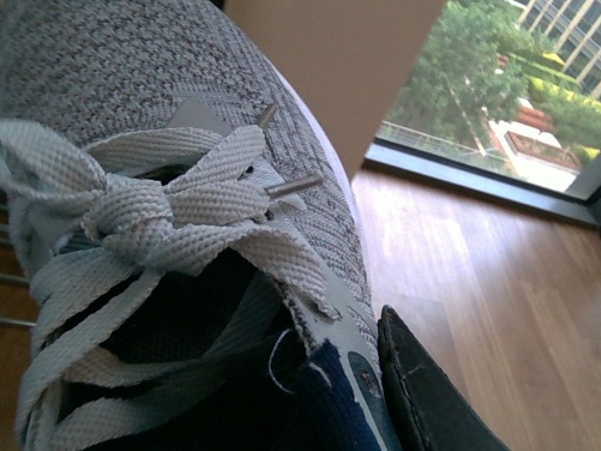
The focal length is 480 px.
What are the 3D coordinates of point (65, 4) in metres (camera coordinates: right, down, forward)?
(-0.068, -0.064, 0.141)

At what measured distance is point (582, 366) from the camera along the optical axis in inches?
34.87

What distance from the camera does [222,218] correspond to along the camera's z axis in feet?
0.283

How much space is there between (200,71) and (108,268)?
0.068 metres

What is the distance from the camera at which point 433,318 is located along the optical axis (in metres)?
0.862

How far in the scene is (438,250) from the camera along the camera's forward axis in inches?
39.09

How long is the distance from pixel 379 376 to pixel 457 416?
0.051 feet

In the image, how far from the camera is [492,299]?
3.073 ft

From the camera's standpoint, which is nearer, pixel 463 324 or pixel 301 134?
pixel 301 134

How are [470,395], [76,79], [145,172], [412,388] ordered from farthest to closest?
[470,395], [76,79], [145,172], [412,388]

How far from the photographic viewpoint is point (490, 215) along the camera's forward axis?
3.740 feet

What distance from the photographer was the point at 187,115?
123 mm

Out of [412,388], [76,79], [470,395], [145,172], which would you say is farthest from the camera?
[470,395]

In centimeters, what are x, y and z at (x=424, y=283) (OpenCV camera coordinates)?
(24.0, 11.3, 91.6)

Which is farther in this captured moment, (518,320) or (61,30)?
(518,320)

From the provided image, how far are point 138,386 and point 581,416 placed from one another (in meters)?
0.932

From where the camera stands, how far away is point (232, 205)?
0.088m

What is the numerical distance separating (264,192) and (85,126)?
2.16 inches

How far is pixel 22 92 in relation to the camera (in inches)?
5.20

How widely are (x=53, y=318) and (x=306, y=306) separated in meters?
0.045

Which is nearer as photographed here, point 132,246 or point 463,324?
point 132,246

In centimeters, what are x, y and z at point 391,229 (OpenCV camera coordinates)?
(19.2, 0.9, 99.5)

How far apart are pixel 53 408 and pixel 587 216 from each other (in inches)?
54.49
